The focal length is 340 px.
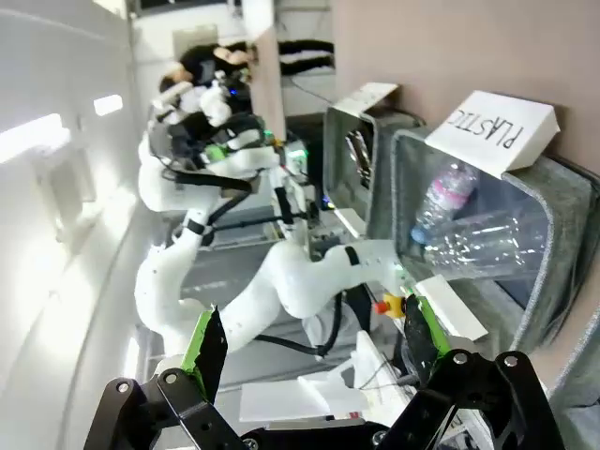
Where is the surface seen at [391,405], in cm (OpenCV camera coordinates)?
(28.4, 54.4, 94.4)

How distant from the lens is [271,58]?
1.62 meters

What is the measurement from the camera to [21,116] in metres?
1.77

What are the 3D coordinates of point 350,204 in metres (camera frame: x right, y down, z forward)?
(0.113, -0.060, 0.770)

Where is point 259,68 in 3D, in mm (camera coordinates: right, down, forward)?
(-255, -1003, 1941)

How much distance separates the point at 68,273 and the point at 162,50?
13.937 ft

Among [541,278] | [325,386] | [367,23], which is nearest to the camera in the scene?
[541,278]

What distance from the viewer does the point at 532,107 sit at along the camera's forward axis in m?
0.27

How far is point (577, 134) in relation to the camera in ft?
0.82

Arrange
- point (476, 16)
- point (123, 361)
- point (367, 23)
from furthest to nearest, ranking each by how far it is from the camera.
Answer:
point (123, 361), point (367, 23), point (476, 16)

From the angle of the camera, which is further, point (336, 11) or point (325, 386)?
point (325, 386)

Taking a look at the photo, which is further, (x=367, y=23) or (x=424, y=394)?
(x=367, y=23)

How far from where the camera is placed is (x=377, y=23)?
580mm

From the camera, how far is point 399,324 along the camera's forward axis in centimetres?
108.4

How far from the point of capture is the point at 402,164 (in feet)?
1.55

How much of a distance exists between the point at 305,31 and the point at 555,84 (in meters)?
2.65

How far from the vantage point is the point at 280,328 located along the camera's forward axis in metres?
3.44

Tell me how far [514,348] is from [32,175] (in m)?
2.78

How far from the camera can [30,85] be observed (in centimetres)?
187.1

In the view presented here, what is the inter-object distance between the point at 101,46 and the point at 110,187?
1926mm

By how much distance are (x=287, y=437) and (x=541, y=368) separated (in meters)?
0.43

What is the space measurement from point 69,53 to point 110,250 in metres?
2.14
